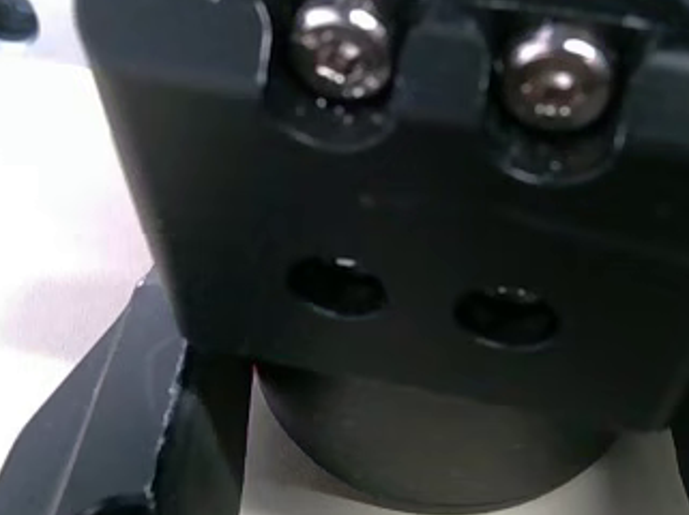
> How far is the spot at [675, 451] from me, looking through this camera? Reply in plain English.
Relative to the camera, the spot at [675, 451] sits at a depth of 0.092 meters.
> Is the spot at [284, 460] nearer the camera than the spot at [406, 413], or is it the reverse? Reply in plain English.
The spot at [284, 460] and the spot at [406, 413] differ in depth, and the closer of them is the spot at [406, 413].
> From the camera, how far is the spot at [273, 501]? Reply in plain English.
The estimated depth of the spot at [273, 501] from the camera is 0.091 meters.
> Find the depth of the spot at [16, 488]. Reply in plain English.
The range from the camera to the spot at [16, 488] is 0.061 meters.
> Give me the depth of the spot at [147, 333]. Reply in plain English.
The camera is separated from the spot at [147, 333] by 0.070 meters.
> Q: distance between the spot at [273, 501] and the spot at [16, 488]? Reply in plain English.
The segment joining the spot at [273, 501] and the spot at [16, 488] has a length of 0.035 meters.
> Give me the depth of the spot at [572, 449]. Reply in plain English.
The estimated depth of the spot at [572, 449] from the camera is 0.077 meters.
